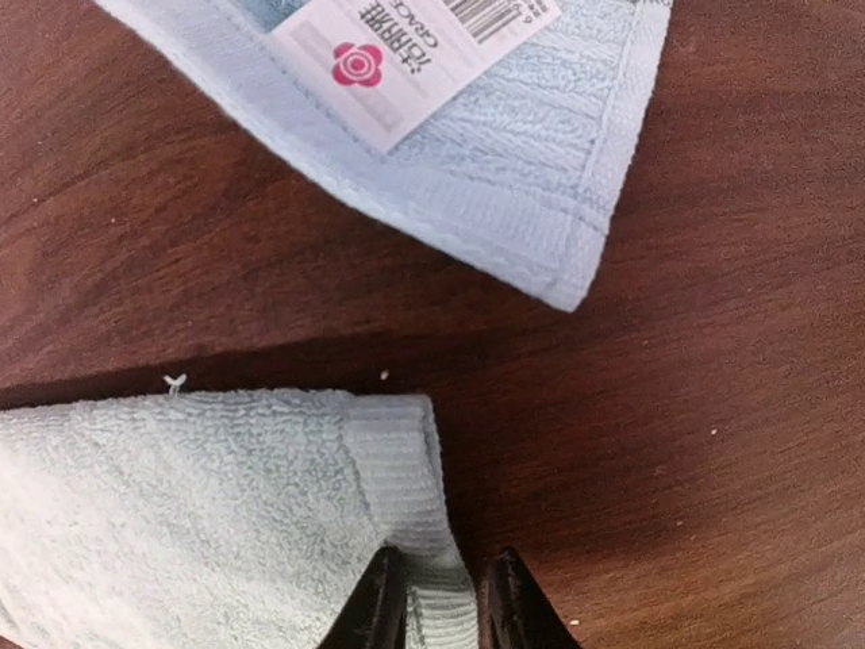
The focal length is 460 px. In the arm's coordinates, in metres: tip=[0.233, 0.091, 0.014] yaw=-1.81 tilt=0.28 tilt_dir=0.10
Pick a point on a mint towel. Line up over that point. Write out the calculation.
Mint towel: at (203, 514)
Where the gripper would land: (446, 567)
Offset right in the image ≈ -0.059 m
Offset up in the image ≈ 0.008 m
Image right, in the arm's axes = (cos(yaw), sin(yaw)) = (cos(-1.81), sin(-1.81)) = (-0.237, -0.972)
Image up, in the arm's axes = (-sin(yaw), cos(yaw)) = (0.972, -0.237)
Move = offset right × image right + offset up × image up = -0.059 × (-0.237, -0.972) + 0.008 × (0.972, -0.237) = (0.022, 0.055) m
Target = tip + move = (0.233, 0.091) + (0.022, 0.055) = (0.255, 0.146) m
Distance to move = √(0.022² + 0.055²) = 0.059 m
Lined up before the move (within 0.02 m)? 0.059 ≥ 0.02, so no
